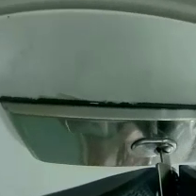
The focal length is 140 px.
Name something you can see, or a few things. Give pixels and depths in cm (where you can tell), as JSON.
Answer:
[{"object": "small dark-headed metal key", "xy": [167, 188], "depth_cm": 8.7}, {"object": "long brushed-metal lock plate", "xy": [62, 128], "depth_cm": 11.7}, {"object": "round silver lock cylinder", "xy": [154, 145], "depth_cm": 10.4}, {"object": "white panelled door", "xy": [147, 34]}]

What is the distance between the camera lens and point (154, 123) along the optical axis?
3.70 inches

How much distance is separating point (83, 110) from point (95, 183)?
49 millimetres

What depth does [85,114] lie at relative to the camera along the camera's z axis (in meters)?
0.107

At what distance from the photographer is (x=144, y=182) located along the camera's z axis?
80mm

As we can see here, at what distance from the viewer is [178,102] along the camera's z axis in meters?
0.090

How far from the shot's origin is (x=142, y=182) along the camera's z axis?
3.09 inches

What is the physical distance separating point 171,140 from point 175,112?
25mm

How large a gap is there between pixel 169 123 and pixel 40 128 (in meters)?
0.101

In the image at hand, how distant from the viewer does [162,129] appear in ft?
0.313

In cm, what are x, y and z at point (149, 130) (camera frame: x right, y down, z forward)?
(3.6, 2.4, 9.9)

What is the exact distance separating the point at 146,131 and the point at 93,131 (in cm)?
3.9

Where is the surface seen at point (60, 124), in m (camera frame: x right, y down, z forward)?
(-0.028, 0.020, 0.115)

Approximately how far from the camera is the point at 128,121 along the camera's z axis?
99 millimetres

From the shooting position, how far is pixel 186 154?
0.101 meters
